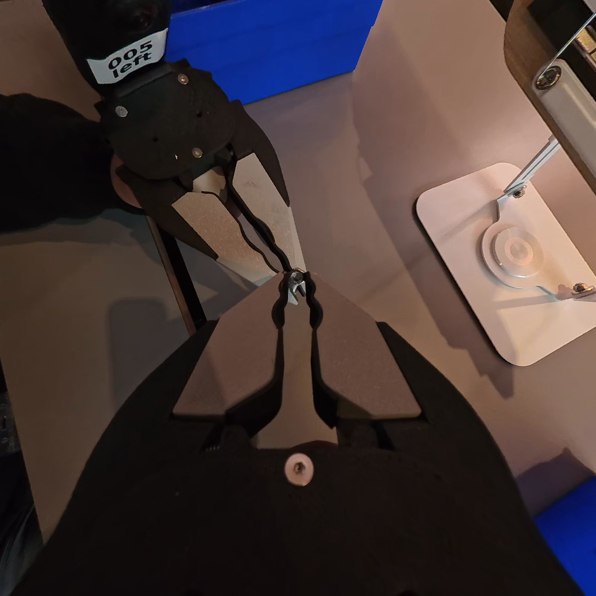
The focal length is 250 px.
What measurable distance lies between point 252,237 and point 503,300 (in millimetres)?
292

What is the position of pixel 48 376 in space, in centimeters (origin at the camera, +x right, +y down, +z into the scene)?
(-22.7, 7.1, 22.7)

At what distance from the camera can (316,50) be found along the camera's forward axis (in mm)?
287

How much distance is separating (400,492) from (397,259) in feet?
0.890

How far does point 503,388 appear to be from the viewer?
26.6 cm

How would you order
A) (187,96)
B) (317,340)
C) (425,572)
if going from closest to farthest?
(425,572), (317,340), (187,96)

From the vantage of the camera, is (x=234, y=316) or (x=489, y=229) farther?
(x=489, y=229)

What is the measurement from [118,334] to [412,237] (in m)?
0.331

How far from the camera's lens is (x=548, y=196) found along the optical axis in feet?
1.073

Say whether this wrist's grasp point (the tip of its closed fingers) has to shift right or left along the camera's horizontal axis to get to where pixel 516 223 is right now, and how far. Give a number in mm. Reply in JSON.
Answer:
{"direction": "right", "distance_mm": 268}

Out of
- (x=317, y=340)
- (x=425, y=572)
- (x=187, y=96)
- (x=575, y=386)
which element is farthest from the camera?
(x=575, y=386)

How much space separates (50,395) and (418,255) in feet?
1.289

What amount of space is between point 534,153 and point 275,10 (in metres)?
0.366

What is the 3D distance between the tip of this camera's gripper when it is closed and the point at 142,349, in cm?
18.4

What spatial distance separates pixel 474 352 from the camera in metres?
0.272

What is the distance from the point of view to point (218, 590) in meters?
0.036

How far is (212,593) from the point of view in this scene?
3.6 cm

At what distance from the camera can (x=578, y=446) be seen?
260mm

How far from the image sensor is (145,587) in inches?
1.44

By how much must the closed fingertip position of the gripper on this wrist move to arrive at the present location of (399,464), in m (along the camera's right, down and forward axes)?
(0.021, 0.048, -0.102)

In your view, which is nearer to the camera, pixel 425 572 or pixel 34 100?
pixel 425 572

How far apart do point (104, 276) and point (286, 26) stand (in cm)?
30.6

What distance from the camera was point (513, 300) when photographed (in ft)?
0.938

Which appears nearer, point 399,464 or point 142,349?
point 399,464

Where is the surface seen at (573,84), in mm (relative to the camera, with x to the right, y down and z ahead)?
(164, -127, 149)

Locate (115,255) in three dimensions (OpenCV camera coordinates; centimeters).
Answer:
(-18.8, -4.3, 25.7)

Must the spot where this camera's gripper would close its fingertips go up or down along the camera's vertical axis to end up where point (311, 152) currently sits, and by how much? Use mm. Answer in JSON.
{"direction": "up", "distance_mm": 165}
